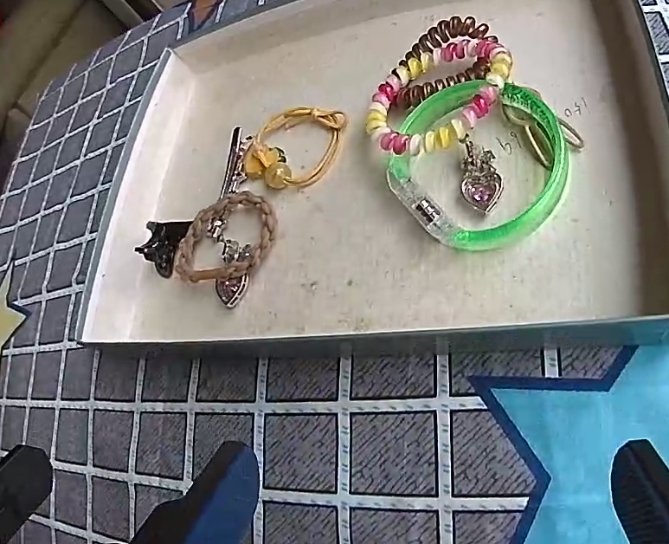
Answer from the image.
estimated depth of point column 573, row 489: 16.5 cm
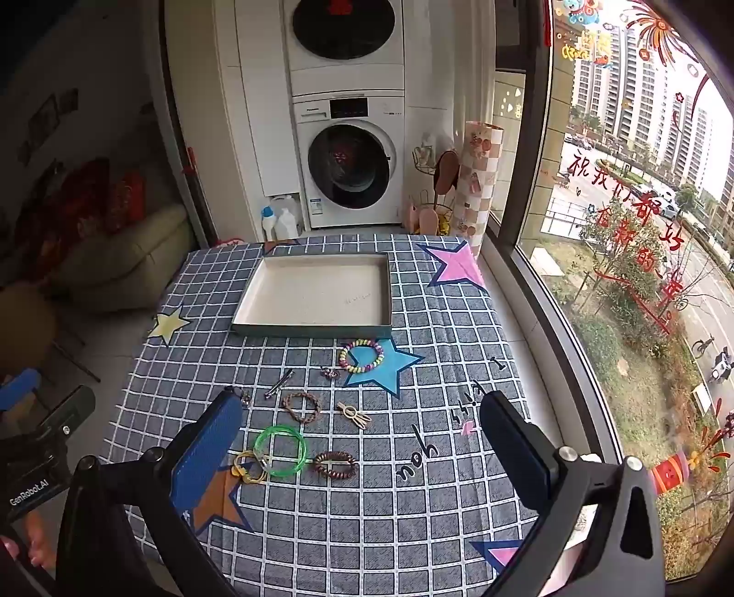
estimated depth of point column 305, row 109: 118.7 cm
